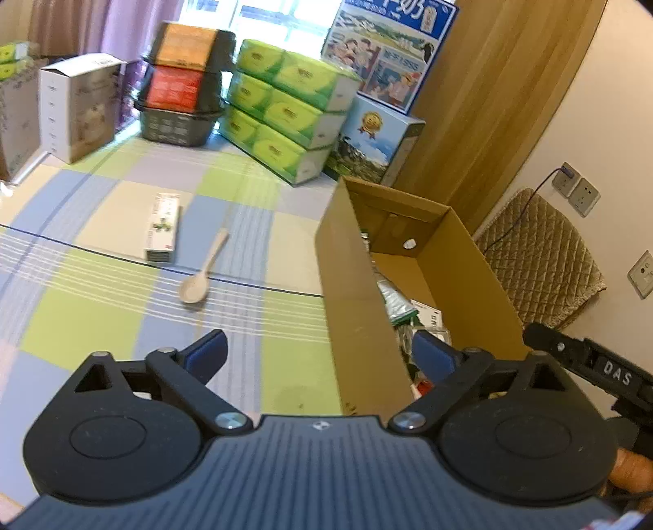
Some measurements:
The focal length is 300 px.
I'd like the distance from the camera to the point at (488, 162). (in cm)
80.8
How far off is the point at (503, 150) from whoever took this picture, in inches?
30.7
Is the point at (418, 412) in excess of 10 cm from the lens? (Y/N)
N.
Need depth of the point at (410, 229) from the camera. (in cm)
51.4
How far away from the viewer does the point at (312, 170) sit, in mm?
619
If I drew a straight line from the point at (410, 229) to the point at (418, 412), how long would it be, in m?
0.479
